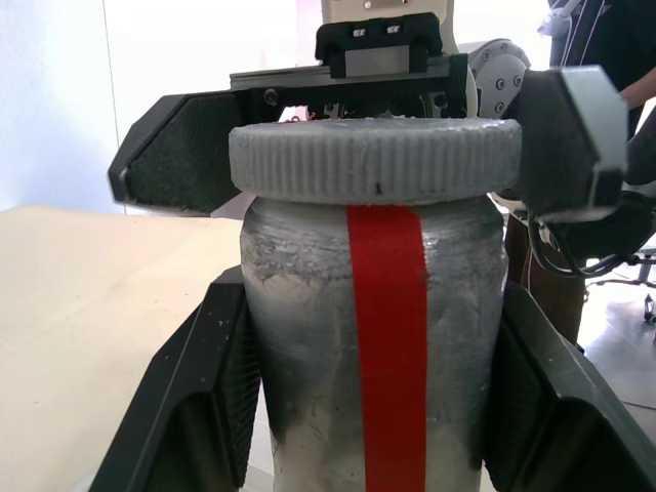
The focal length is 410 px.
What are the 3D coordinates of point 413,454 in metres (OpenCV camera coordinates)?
(0.014, 0.033, 0.065)

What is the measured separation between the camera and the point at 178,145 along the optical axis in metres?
0.074

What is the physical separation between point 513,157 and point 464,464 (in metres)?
0.052

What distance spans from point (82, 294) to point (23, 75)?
522 mm

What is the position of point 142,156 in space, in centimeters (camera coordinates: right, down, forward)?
(-3.1, -1.5, 6.7)

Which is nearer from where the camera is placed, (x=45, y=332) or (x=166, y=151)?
(x=166, y=151)

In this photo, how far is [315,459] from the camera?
6.9 cm

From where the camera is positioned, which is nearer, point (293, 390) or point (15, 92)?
point (293, 390)

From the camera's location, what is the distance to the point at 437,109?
123 millimetres

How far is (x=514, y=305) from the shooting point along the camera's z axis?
0.070m

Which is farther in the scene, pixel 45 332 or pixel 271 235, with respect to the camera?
pixel 45 332

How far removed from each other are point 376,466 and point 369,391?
0.014 meters

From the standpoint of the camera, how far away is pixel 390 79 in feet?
0.382

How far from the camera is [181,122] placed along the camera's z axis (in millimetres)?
75

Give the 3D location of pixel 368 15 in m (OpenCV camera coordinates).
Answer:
(0.012, -0.071, 0.123)

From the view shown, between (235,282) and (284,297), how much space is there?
17 millimetres

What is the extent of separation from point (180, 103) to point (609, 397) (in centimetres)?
8.5

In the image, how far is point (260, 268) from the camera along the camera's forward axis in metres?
0.064

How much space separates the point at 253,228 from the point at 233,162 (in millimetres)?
11

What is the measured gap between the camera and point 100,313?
34.8cm

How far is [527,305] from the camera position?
2.78 inches

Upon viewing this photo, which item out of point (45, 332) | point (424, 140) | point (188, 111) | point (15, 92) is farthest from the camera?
point (15, 92)

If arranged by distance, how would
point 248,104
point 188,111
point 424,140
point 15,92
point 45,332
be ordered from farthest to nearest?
1. point 15,92
2. point 45,332
3. point 248,104
4. point 188,111
5. point 424,140
